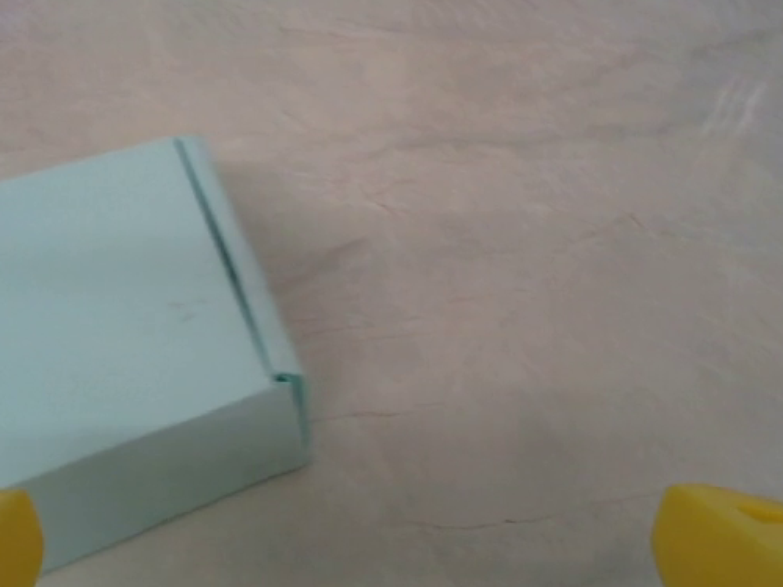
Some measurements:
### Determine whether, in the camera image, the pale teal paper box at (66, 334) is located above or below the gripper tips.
above

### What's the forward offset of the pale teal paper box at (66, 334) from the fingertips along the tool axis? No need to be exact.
6 centimeters

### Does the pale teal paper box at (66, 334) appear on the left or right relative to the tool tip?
left

